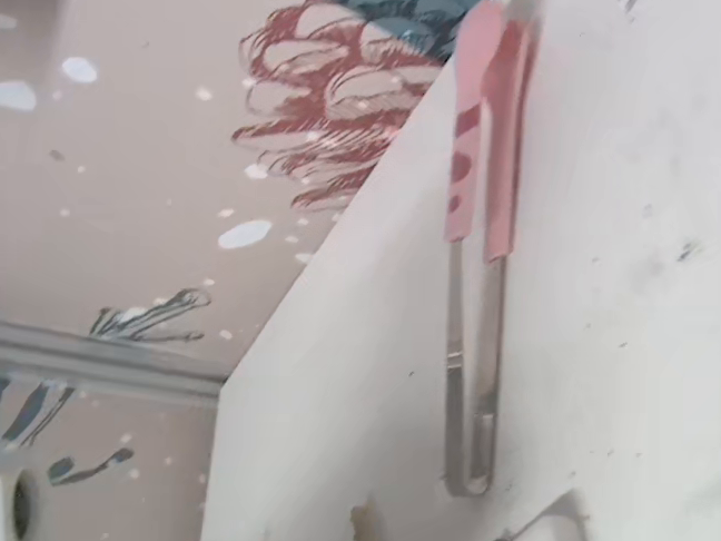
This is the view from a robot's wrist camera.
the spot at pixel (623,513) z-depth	248 mm
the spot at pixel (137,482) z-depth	927 mm
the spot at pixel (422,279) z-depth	464 mm
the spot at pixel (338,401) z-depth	554 mm
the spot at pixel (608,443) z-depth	265 mm
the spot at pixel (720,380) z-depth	219 mm
